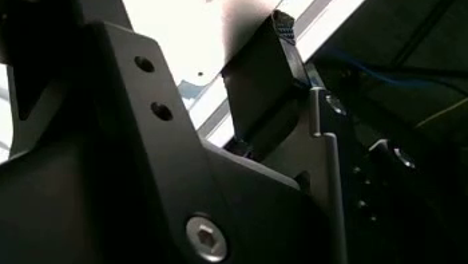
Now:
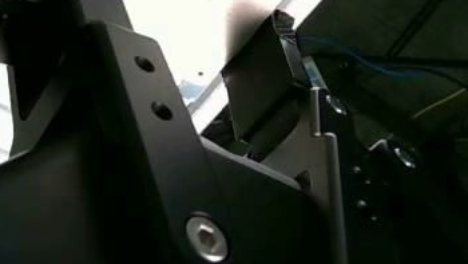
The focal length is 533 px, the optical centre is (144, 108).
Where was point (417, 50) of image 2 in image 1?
[422, 59]
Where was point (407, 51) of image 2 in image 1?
[411, 61]
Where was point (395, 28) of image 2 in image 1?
[399, 37]
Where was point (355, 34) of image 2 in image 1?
[358, 42]
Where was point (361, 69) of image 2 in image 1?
[365, 78]
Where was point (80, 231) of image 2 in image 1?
on the gripper
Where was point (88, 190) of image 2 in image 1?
on the gripper
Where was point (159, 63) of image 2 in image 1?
on the gripper
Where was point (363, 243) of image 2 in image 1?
on the gripper
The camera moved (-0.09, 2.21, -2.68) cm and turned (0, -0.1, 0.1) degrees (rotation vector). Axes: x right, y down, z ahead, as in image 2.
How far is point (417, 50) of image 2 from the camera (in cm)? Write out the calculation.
Match in image 1: (422, 59)
Lens distortion: small
Corrected for the turn = (422, 59) rotated by (0, 0.1, -0.1) degrees = (423, 58)
Disparity in y = 58 - 50 = 8 px, too small to triangulate
Depth by eye ≈ 128.0 cm
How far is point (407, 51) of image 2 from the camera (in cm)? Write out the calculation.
Match in image 1: (411, 61)
Lens distortion: small
Corrected for the turn = (411, 61) rotated by (0, 0.1, -0.1) degrees = (412, 60)
Disparity in y = 60 - 51 = 9 px, too small to triangulate
Depth by eye ≈ 128.2 cm
